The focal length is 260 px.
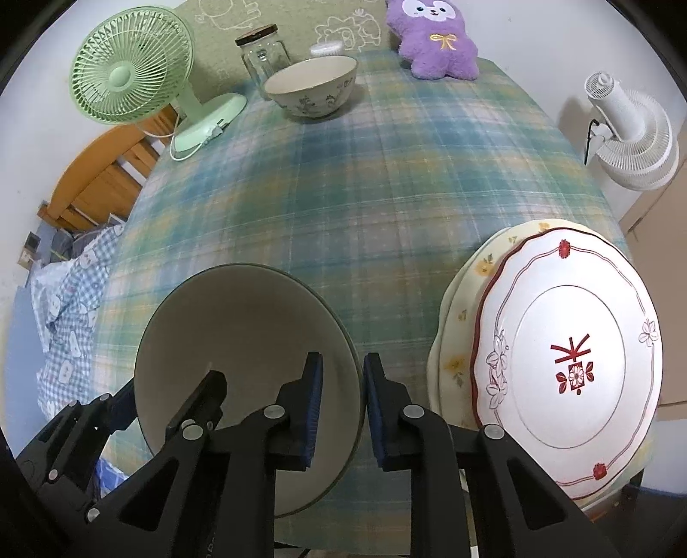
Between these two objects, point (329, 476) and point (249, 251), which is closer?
point (329, 476)

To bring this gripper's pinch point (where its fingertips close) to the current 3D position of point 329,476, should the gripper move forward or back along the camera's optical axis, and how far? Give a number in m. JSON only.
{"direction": "back", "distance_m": 0.035}

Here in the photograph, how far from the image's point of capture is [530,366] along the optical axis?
0.13 m

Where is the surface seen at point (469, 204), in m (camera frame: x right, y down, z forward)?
(0.115, -0.081, 0.209)

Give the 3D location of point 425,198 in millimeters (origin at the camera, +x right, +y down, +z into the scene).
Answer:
(76, -87, 221)

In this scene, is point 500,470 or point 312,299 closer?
point 500,470

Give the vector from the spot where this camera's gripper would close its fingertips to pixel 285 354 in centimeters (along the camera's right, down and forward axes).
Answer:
(-3.2, -0.3, 1.4)

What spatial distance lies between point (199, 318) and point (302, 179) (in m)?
0.19

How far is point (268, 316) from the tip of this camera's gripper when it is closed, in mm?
48

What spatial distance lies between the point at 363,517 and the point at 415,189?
0.28 meters

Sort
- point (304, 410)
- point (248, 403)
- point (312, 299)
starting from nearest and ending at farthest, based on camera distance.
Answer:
point (304, 410)
point (312, 299)
point (248, 403)

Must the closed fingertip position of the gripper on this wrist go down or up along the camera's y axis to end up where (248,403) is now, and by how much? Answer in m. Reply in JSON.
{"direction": "down", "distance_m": 0.030}

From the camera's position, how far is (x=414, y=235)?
0.21m

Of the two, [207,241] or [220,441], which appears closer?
[220,441]

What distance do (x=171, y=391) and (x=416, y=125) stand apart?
347mm

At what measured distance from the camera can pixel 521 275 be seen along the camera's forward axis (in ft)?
0.43

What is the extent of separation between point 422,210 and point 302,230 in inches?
4.32

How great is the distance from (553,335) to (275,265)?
228 mm

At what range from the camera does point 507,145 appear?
22.7 cm

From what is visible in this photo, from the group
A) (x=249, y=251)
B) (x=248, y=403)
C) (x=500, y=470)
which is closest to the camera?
(x=500, y=470)

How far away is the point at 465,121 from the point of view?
0.25m

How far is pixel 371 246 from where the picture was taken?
0.21m

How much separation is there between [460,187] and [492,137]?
0.11m

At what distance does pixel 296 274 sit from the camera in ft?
0.73

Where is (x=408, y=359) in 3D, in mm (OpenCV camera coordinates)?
(46, 46, 178)

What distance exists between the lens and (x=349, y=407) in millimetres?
106

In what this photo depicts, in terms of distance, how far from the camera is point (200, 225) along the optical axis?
27.5cm
